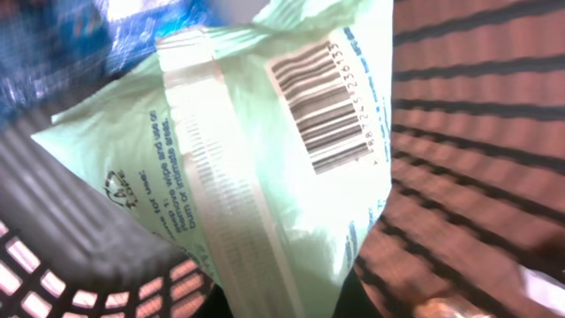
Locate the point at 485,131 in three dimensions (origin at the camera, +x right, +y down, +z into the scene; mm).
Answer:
(158, -23, 222)

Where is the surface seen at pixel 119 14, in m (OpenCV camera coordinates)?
(-0.129, -0.114, 0.223)

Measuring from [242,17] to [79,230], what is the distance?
240mm

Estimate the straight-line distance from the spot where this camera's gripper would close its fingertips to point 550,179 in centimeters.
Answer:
19.1

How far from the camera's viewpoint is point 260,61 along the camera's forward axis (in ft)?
0.26

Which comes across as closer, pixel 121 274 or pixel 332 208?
pixel 332 208

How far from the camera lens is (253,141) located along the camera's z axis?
0.08 m

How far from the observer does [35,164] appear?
23.2 cm

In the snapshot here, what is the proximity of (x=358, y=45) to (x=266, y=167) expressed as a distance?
0.138ft

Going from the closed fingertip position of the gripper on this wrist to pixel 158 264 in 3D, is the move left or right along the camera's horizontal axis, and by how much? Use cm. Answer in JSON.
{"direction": "left", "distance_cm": 11.9}

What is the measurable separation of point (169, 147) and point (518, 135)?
23.5 cm

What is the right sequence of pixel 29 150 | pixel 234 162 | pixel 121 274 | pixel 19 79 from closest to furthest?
pixel 234 162
pixel 19 79
pixel 29 150
pixel 121 274

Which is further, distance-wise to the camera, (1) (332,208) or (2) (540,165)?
(2) (540,165)

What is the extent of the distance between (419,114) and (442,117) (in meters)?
0.03

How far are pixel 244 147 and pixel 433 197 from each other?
0.660 ft

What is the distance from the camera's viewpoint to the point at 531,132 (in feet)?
0.64

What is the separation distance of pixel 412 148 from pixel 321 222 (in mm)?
226

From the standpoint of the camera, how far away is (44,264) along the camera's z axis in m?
0.23

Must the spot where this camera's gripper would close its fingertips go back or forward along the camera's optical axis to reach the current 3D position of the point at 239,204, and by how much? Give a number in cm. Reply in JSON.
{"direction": "back", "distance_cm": 1.8}

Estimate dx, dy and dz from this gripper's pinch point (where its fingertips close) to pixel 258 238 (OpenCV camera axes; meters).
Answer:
(-0.006, -0.013, -0.018)

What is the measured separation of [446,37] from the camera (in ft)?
0.74

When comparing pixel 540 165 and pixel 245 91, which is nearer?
pixel 245 91

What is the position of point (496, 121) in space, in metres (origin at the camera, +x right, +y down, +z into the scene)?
(0.163, -0.030, 0.217)

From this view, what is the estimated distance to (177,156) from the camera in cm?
7.6

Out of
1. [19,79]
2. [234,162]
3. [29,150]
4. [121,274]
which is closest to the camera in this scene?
[234,162]

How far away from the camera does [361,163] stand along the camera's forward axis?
0.08 meters

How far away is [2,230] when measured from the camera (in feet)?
0.73
